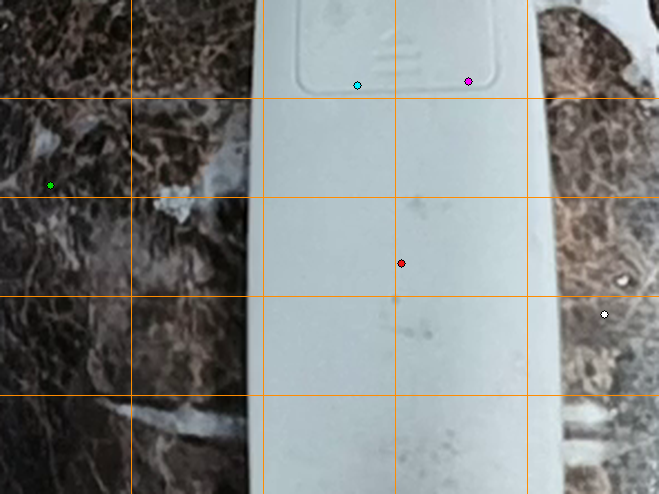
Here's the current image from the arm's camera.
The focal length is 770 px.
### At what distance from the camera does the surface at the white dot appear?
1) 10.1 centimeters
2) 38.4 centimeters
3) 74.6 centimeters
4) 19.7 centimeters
1

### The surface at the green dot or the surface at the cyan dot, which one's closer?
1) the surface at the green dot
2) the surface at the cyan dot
2

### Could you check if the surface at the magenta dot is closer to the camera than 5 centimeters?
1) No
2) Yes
1

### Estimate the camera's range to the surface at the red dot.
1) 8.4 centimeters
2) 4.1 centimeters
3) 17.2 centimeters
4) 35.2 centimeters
1

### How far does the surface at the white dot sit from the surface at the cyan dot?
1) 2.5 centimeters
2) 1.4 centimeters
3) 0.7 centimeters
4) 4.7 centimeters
4

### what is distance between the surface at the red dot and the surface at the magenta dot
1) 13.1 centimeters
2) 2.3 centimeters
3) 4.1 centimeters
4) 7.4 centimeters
2

